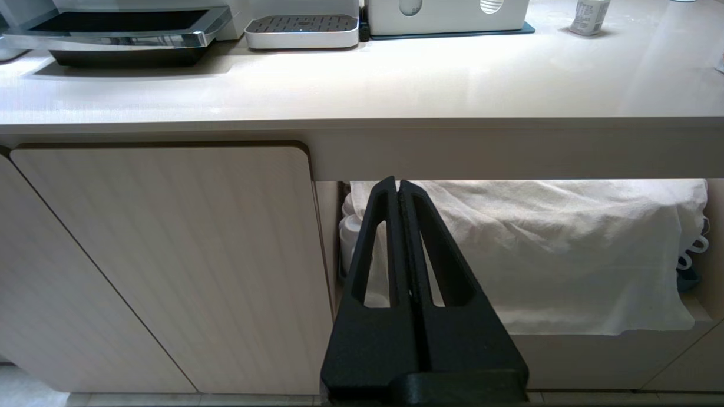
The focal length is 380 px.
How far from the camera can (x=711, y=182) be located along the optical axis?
79.4 centimetres

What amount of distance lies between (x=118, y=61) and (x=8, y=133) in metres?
0.185

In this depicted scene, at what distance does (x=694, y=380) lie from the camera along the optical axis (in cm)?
99.0

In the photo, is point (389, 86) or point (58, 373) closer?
point (389, 86)

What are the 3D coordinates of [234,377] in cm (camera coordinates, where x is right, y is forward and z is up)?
(-33.5, 99.7, -45.8)

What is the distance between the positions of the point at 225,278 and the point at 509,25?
683 millimetres

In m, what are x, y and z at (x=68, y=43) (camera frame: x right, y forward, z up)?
(-0.427, 0.557, 0.232)

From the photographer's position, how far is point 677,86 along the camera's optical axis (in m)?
0.519

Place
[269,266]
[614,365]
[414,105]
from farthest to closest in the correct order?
[614,365], [269,266], [414,105]

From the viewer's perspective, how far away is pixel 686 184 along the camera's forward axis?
775 mm

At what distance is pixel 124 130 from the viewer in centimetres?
49.0

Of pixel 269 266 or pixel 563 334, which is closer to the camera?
pixel 269 266

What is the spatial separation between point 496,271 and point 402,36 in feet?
1.661

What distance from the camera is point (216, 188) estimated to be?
21.42 inches

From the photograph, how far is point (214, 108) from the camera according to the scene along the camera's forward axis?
501 mm

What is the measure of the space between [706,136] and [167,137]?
692mm

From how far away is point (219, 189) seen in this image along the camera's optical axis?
0.546 meters

